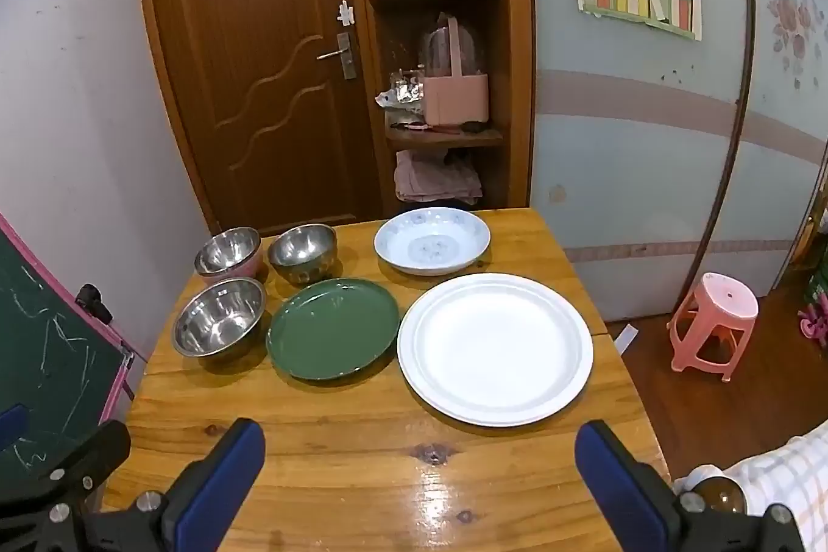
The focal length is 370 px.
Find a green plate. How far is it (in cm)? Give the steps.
Position in the image: (335, 326)
Endpoints: (271, 357), (395, 300)
Apparent span = √((395 - 271)² + (357 - 300)²) = 136 px
Real span ≈ 17.6 cm
Distance from the camera = focal length × real span / apparent span = 370 × 17.6 / 136 = 47.9 cm
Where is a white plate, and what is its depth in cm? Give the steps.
Position in the image: (491, 349)
Endpoints: (399, 331), (590, 369)
Apparent span = √((590 - 399)² + (369 - 331)²) = 195 px
Real span ≈ 22.6 cm
Distance from the camera = focal length × real span / apparent span = 370 × 22.6 / 195 = 42.9 cm
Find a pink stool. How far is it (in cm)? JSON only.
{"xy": [724, 302], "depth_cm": 93.1}
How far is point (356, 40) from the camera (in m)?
1.099
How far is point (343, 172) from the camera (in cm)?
149.4
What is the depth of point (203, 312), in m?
0.486
